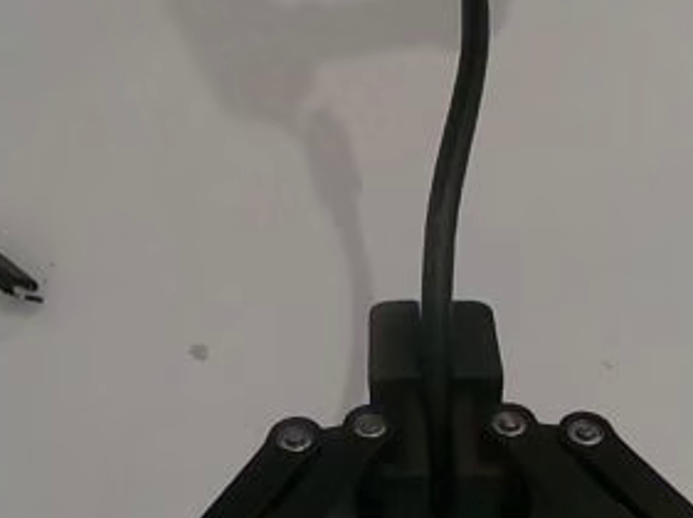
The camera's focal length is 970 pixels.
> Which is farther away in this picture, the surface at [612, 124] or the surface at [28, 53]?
The surface at [28, 53].
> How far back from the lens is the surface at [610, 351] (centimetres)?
I'd estimate 25.2 centimetres.
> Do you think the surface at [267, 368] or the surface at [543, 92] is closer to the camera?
The nearer one is the surface at [267, 368].
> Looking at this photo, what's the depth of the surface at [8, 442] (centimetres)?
Looks like 25.9 centimetres.
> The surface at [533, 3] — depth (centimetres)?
33.8 centimetres.
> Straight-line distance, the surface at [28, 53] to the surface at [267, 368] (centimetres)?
Roughly 16.9 centimetres.
